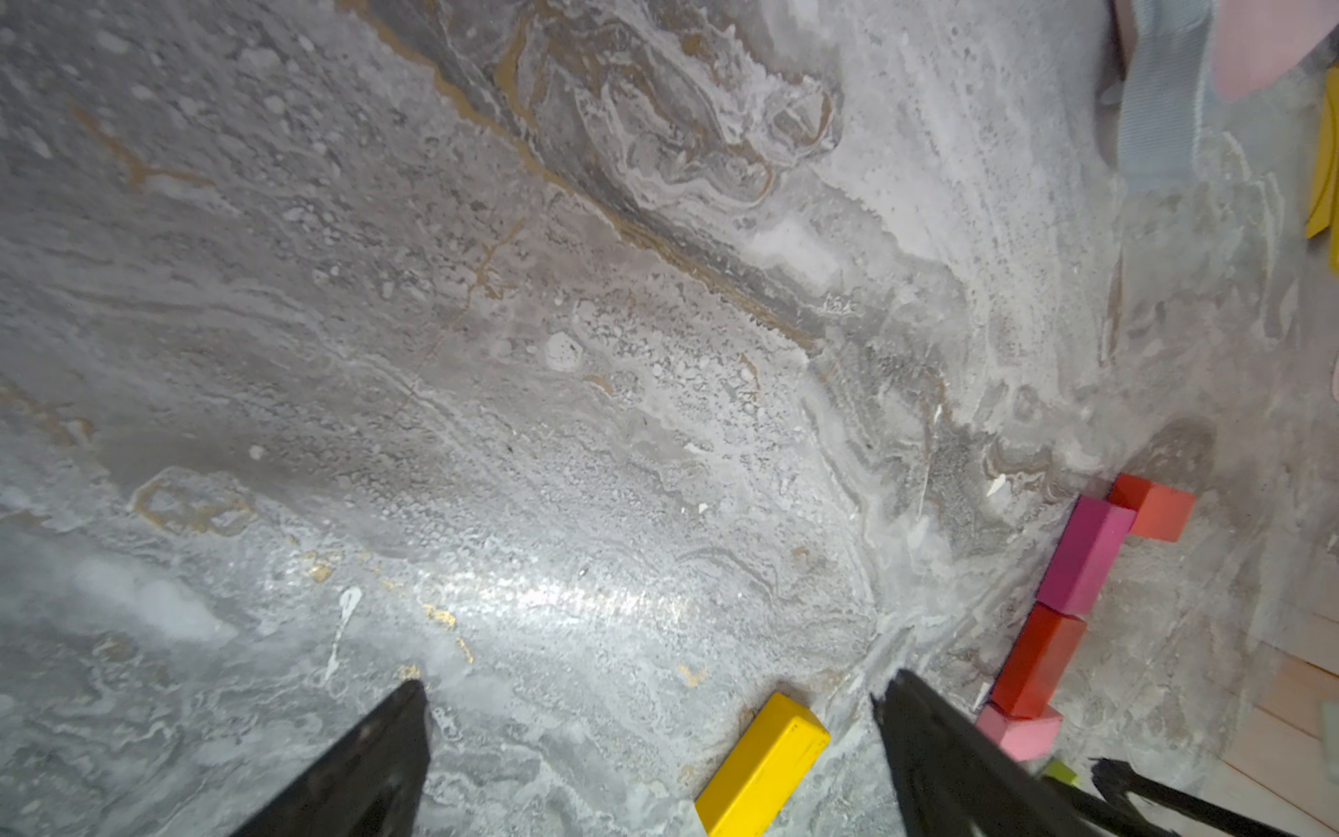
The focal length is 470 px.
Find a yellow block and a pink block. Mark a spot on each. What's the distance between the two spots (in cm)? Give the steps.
Yellow block: at (783, 742), depth ≈ 19.2 cm
Pink block: at (1099, 521), depth ≈ 24.6 cm
Difference in the image plane ≈ 19.5 cm
Depth difference = 24.6 - 19.2 = 5.4 cm
Straight-line distance = √(difference in the image plane² + depth difference²) = √(19.5² + 5.4²) = 20.2 cm
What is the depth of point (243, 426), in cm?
10.9
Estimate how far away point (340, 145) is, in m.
0.10
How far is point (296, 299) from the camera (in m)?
0.11
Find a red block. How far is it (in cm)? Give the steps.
Pixel: (1053, 632)
Opposite edges: (1011, 716), (1061, 614)
Apparent size = √((1061 - 1011)² + (716 - 614)²) = 114 px
Real size ≈ 6.1 cm
Distance from the camera = focal length · real size / apparent size = 470 · 6.1 / 114 = 25.1 cm
